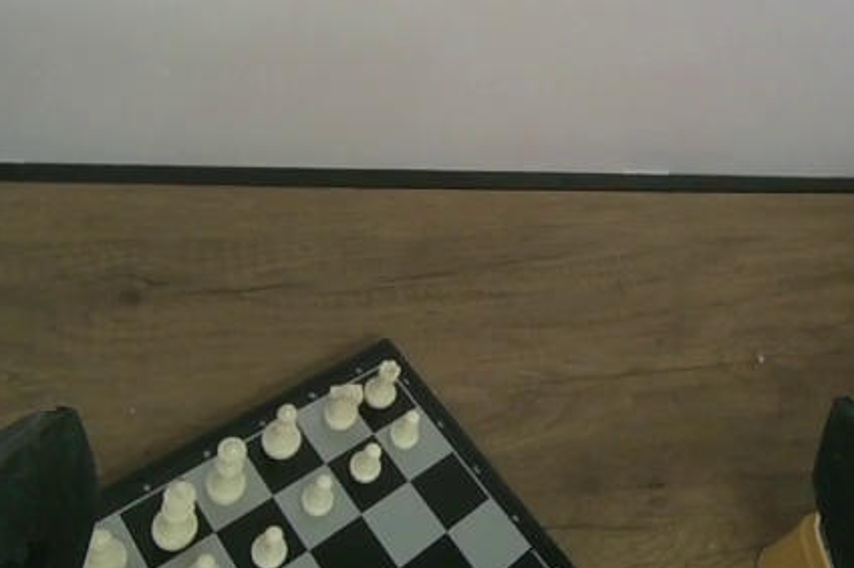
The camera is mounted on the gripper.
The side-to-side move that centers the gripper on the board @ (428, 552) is 1.2 centimetres to the left.
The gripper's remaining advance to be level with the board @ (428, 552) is 20.1 centimetres.
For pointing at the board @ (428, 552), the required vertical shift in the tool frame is down.
